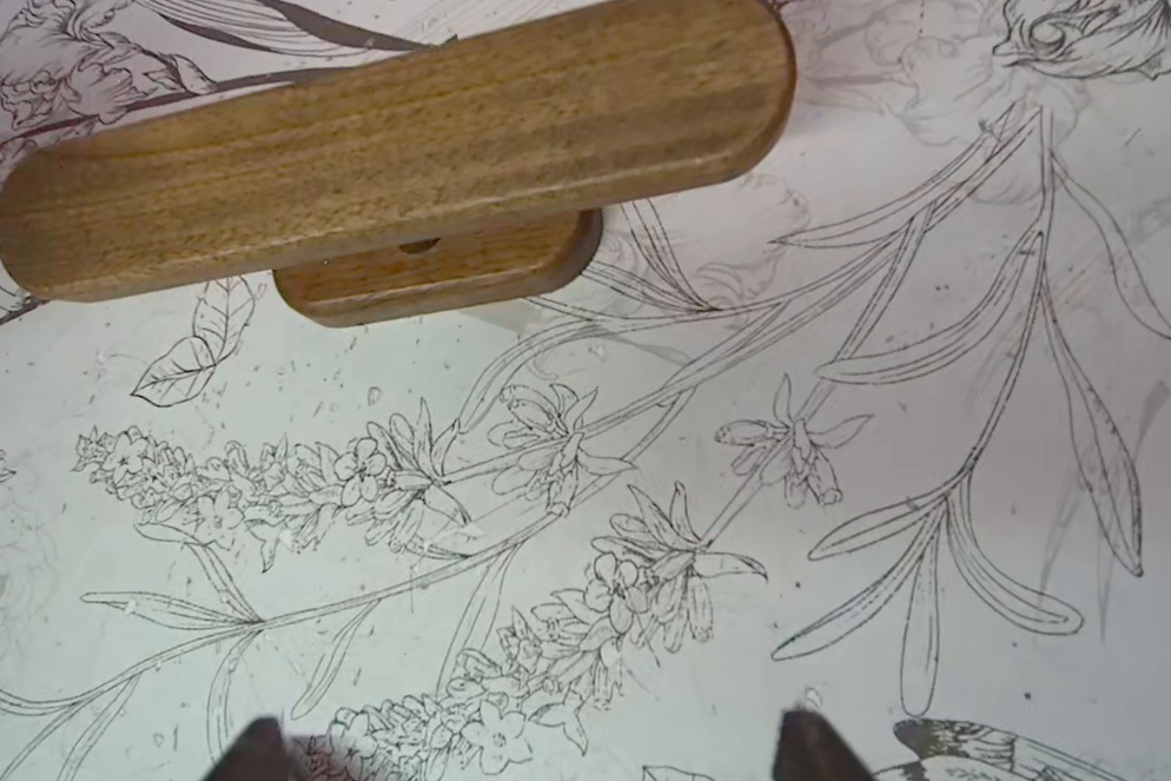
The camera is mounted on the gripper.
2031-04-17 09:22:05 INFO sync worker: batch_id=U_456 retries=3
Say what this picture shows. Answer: A brown wooden object with rounded ends lies on a pale surface printed with line drawings of flowers and leaves.
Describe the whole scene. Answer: A pale surface covered in dark line drawings of flowering stems and leaves fills the view. A brown wooden object, made of a long rounded piece and a smaller one, lies at the upper left. Two dark gripper tips show at the bottom edge.
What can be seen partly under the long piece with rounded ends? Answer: A smaller rounded wooden piece
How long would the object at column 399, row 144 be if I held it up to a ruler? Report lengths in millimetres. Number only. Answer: 243
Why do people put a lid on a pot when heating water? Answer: A lid traps heat and steam, so the water boils sooner.
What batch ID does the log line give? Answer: U_456
